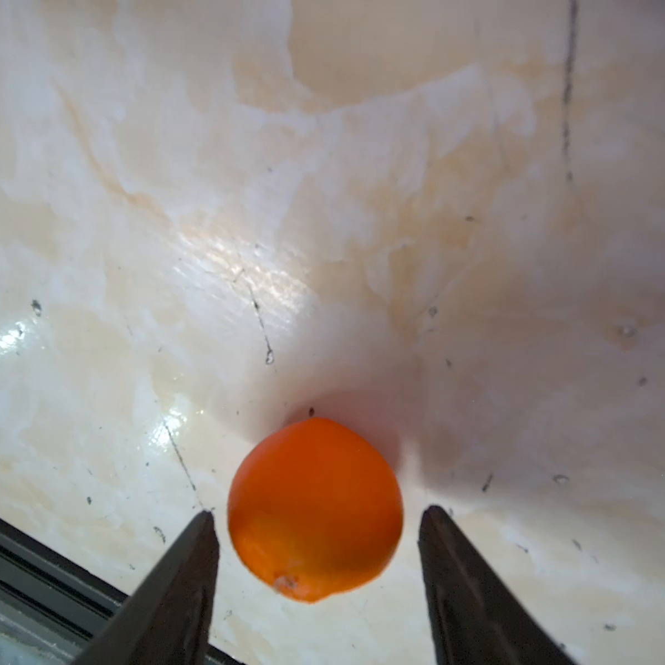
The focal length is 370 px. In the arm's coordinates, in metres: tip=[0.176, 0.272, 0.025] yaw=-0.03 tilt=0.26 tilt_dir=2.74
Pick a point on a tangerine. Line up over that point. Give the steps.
Tangerine: at (316, 502)
Spot straight below the gripper: (323, 534)
Gap right in the picture ≈ -0.001 m
Gap up in the picture ≈ 0.017 m
Picture right, in the arm's axes = (cos(yaw), sin(yaw)) = (cos(-0.03), sin(-0.03)) = (1.000, -0.030)
Picture up, in the arm's axes = (-sin(yaw), cos(yaw)) = (0.030, 1.000)
Move = gap right × picture right + gap up × picture up = -0.001 × (1.000, -0.030) + 0.017 × (0.030, 1.000) = (0.000, 0.017) m
Target = tip + move = (0.176, 0.272) + (0.000, 0.017) = (0.176, 0.289) m
Distance to move = √(0.000² + 0.017²) = 0.017 m
Lined up before moving (within 0.02 m)? 0.017 < 0.02, so yes
